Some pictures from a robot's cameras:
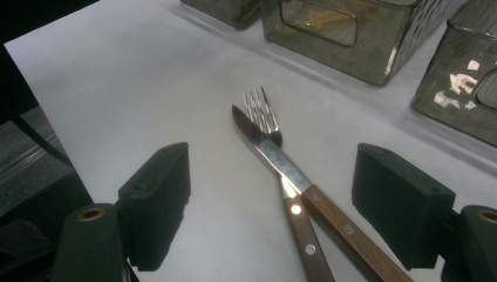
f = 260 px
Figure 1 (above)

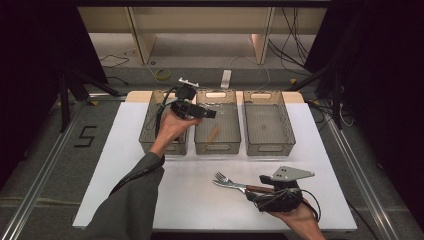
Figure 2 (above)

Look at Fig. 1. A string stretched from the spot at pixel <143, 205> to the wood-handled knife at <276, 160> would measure 14.4 centimeters.
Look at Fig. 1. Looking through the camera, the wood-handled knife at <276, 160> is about 20.1 centimeters away.
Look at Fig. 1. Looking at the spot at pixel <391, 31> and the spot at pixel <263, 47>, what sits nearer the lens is the spot at pixel <391, 31>.
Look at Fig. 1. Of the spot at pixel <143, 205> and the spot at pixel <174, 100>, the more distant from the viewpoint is the spot at pixel <174, 100>.
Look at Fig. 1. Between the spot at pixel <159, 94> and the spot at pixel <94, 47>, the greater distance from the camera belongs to the spot at pixel <94, 47>.
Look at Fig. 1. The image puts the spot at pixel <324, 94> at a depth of 24.3 centimeters.
